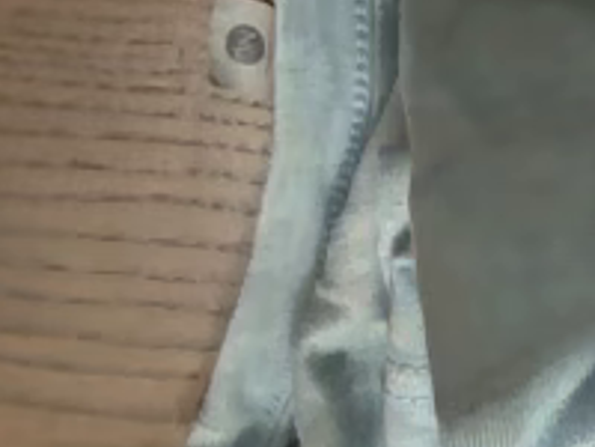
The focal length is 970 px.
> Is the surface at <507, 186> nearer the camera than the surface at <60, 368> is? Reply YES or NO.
YES
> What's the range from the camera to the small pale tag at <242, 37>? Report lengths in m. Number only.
0.164
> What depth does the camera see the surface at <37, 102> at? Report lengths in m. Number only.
0.175
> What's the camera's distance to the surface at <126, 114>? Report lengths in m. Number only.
0.174
